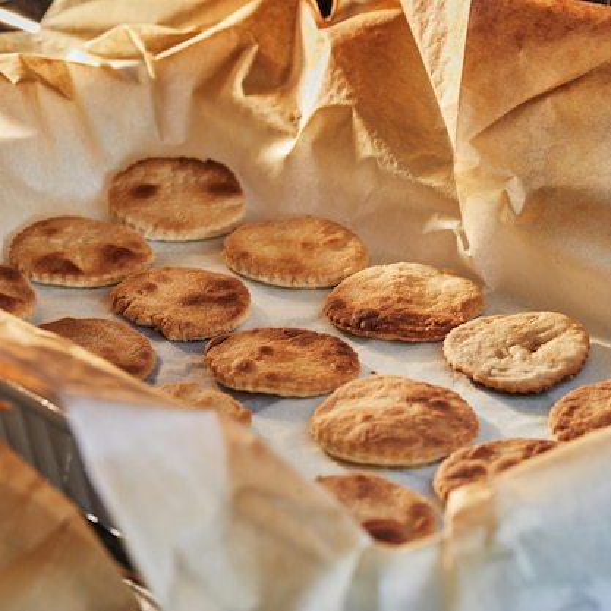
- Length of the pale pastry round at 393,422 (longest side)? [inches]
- 2.5 in
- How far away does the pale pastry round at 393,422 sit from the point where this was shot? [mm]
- 753 mm
